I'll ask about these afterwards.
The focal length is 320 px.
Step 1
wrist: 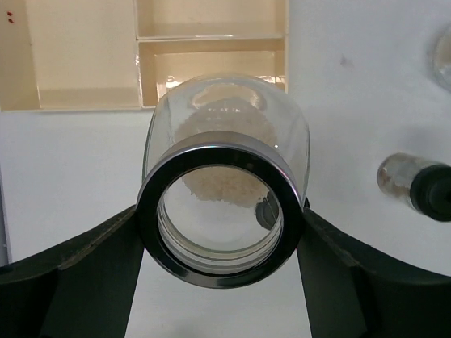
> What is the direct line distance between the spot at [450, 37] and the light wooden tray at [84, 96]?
48.0 cm
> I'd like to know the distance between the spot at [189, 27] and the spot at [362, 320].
41.2 cm
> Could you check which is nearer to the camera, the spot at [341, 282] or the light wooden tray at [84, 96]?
the spot at [341, 282]
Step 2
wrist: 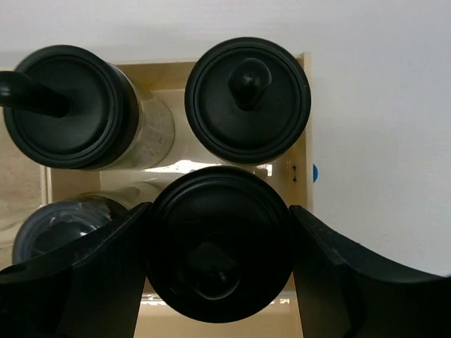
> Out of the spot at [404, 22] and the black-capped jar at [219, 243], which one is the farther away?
the spot at [404, 22]
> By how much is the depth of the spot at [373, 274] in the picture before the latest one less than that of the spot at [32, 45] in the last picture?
21.0 cm
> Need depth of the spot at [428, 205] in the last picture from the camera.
25.4 cm
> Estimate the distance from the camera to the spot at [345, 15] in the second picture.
25.7 cm
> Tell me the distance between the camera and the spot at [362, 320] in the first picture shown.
6.7 cm
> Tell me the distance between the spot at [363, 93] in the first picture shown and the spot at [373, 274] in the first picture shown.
40.8 cm
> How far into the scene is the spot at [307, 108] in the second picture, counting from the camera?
15.3 cm
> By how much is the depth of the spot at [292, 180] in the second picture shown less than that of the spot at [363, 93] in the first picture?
18.7 cm
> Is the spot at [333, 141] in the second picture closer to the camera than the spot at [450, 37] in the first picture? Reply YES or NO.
YES
